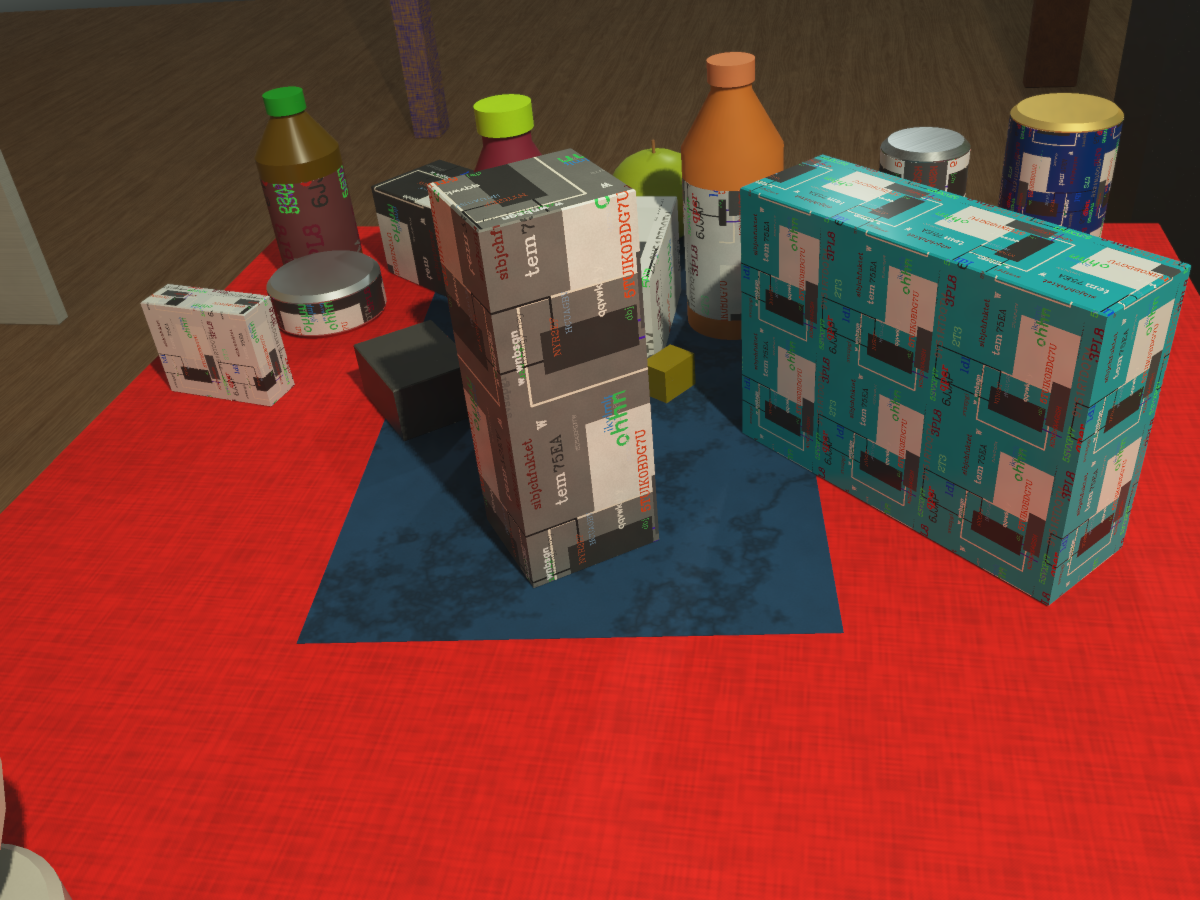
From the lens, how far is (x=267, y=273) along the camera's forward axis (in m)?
0.91

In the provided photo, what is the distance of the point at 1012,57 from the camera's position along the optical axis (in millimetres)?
3546

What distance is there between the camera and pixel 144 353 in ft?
7.71

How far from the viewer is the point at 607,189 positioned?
0.47 metres

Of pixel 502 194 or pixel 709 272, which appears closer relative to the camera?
pixel 502 194

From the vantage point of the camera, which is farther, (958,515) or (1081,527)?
(958,515)

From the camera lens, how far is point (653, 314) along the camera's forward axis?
695 mm

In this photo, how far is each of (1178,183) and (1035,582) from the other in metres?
1.82

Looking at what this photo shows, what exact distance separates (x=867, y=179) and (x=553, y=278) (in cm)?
19.4

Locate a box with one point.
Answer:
(552, 356)

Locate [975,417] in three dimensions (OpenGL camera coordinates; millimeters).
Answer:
(175, 15, -508)

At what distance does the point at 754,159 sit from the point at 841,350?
0.18 metres

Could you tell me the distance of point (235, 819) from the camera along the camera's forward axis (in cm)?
45.9

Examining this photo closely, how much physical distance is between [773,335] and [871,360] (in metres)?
0.07

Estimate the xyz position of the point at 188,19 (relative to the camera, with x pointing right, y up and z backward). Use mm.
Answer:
(-1897, 1984, -5042)

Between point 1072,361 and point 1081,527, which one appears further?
point 1081,527

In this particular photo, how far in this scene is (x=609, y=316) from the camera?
0.50 m

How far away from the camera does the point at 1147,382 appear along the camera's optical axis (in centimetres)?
48.4
